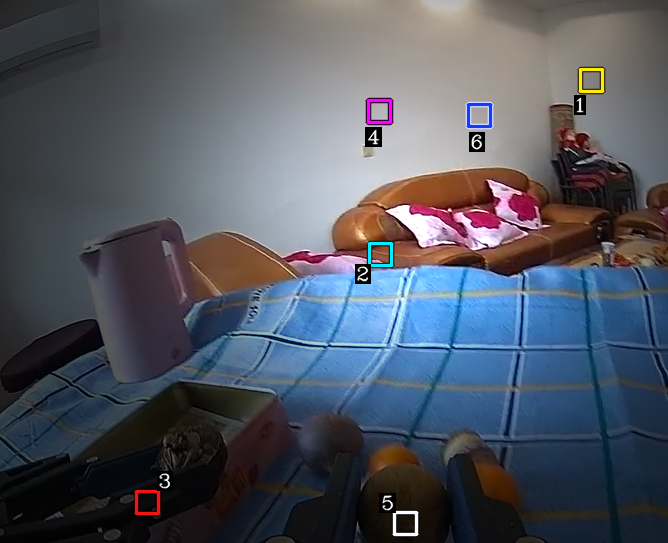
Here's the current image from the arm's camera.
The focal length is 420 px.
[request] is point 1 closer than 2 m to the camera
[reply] no
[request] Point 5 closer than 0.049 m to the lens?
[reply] no
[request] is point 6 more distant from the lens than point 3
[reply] yes
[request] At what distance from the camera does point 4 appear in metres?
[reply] 2.96 m
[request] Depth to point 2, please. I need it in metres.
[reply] 2.36 m
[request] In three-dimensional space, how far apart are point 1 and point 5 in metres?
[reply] 4.78 m
